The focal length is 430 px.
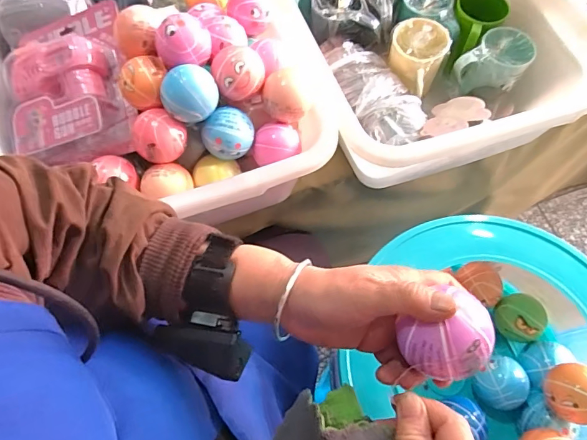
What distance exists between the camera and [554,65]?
2.171 ft

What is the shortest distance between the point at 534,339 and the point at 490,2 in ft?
1.74

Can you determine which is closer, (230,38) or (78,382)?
(78,382)

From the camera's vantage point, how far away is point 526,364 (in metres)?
0.53

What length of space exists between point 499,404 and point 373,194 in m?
0.38

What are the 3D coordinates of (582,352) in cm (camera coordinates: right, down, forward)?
(35.7, 16.4, 52.9)

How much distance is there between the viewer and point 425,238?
0.46 meters

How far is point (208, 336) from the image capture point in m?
0.31

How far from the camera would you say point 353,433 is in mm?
257

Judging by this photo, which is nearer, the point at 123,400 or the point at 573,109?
the point at 123,400

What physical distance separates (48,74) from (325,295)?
441 millimetres

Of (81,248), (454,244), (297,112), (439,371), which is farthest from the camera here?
(297,112)

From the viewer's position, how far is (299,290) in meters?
0.29

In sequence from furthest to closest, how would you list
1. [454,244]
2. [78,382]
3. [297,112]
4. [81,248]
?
[297,112]
[454,244]
[81,248]
[78,382]

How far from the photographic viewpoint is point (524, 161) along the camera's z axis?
81.3 cm

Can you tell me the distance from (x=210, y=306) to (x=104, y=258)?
3.25 inches

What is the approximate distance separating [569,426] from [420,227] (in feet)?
0.92

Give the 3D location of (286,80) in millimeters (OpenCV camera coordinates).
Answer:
(-8, -162, 497)

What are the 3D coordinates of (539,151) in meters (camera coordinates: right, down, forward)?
(0.465, -0.130, 0.806)

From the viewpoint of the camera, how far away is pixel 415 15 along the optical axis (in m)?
0.70

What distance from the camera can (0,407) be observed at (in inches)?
6.29

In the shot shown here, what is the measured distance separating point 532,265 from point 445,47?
0.38 meters
